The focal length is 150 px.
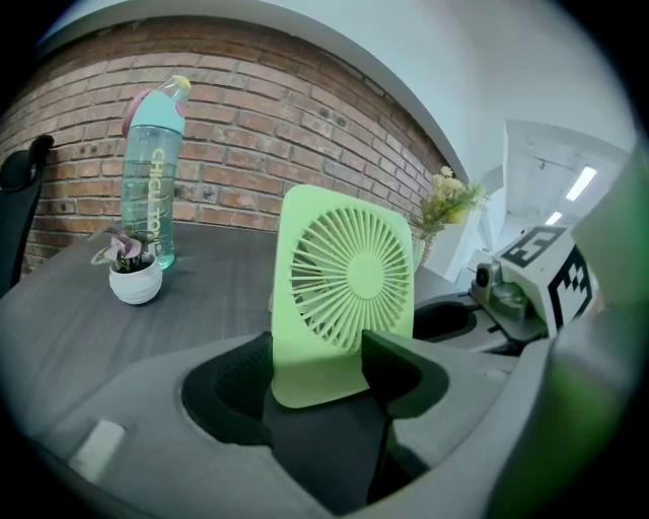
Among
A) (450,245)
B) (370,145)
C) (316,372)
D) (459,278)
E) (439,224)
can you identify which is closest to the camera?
(316,372)

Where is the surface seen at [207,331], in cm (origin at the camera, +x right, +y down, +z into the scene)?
(-11.1, 7.3, 12.0)

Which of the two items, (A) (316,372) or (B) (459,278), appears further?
(B) (459,278)

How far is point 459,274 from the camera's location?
1.442m

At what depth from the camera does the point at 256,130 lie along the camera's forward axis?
34.8 centimetres

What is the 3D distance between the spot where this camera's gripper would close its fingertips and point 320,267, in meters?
0.047

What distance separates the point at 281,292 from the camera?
0.342 ft

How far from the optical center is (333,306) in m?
0.112

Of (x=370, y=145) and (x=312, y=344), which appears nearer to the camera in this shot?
(x=312, y=344)

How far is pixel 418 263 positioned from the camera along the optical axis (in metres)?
0.374

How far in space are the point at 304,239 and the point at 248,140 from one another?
1.472ft

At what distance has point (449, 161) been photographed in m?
0.702

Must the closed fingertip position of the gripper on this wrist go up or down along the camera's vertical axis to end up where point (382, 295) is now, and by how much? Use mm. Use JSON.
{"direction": "up", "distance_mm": 20}

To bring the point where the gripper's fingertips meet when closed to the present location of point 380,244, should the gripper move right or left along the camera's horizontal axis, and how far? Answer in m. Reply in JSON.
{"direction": "right", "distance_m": 0.045}

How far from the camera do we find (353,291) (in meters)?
0.119

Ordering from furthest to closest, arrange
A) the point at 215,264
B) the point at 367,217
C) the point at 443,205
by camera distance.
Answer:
the point at 443,205
the point at 215,264
the point at 367,217

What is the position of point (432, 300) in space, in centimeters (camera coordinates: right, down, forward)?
(12.1, 4.7, 14.2)

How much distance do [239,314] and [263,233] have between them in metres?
0.345

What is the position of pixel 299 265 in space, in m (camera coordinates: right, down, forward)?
(-0.016, 0.006, 0.109)

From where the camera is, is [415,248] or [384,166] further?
[384,166]

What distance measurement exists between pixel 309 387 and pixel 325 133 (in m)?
0.621

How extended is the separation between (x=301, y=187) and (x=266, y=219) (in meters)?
0.400

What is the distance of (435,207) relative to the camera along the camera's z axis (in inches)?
12.45

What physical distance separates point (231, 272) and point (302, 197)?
18.5cm

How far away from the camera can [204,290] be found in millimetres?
168

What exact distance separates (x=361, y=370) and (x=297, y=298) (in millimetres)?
84

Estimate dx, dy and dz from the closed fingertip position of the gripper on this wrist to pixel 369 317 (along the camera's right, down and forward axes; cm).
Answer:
(3.2, -0.2, 1.0)
